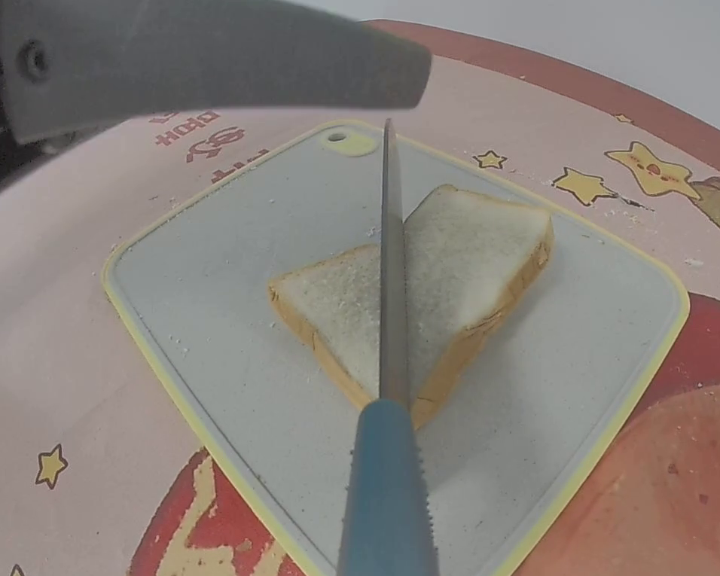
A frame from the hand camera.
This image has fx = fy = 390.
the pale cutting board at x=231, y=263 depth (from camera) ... 0.200 metres
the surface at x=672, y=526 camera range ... 0.088 metres
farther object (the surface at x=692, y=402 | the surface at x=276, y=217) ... the surface at x=276, y=217
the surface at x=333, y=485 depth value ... 0.116 metres
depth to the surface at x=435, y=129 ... 0.276 metres
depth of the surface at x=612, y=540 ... 0.090 metres
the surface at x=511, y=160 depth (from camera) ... 0.239 metres
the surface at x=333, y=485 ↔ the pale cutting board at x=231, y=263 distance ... 0.127 metres
